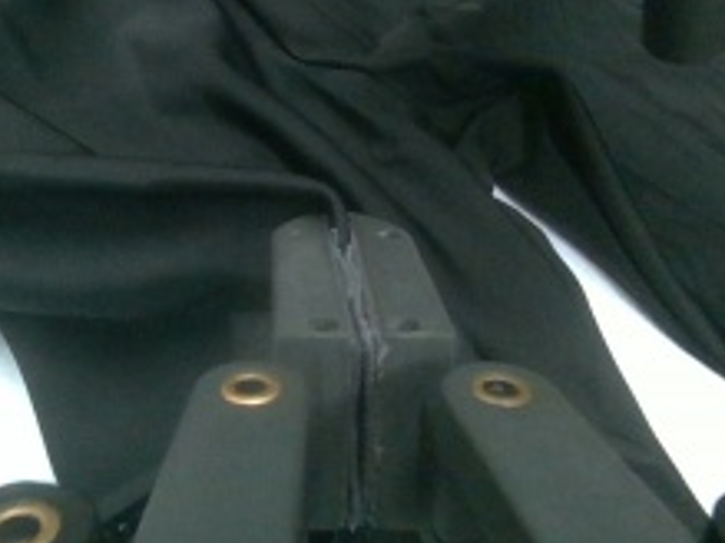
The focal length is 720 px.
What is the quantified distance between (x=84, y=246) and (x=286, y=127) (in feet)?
0.219

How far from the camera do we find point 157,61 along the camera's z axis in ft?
0.617

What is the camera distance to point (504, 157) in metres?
0.215

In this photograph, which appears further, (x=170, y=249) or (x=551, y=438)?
(x=170, y=249)

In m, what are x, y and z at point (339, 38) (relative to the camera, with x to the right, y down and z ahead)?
(-0.007, -0.071, 0.217)

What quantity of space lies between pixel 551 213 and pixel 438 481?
0.153 meters

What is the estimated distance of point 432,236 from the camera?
0.182 meters

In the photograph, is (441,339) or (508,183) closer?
(441,339)

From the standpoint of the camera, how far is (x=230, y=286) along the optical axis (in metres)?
0.147

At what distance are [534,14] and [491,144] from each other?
0.090 meters

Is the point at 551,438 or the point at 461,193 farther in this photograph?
the point at 461,193

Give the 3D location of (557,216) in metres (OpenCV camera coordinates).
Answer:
(0.056, -0.016, 0.218)

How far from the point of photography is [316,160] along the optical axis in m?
0.185

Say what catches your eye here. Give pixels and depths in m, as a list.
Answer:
- black fabric trousers (110, 147): 0.166 m

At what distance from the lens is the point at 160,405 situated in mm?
125

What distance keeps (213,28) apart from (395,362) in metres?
0.155

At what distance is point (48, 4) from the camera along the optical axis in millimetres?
181

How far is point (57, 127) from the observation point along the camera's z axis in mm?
163
